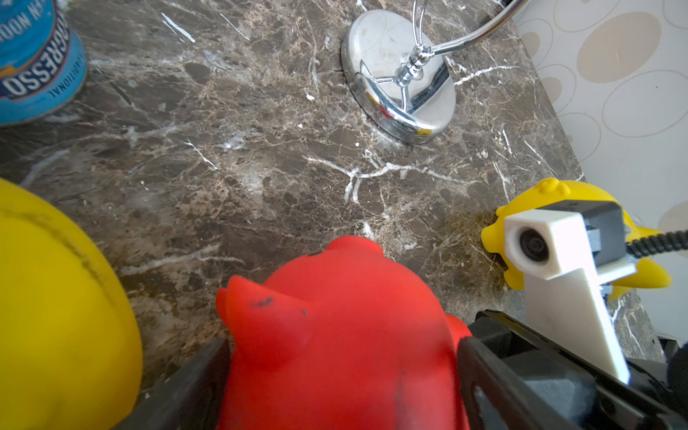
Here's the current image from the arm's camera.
Tell me whether the chrome hook stand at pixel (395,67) is left or right of the end effector.
=> right
Where's the blue-labelled soup can relative to the claw, left or right?
=> left
After a 4 centimeters push forward along its pointing axis, is the end effector still shy of the blue-labelled soup can? Answer yes or no.
=> yes
Would the hand remain short of the chrome hook stand following a 50 centimeters forward move along its axis? Answer yes or no.
=> no
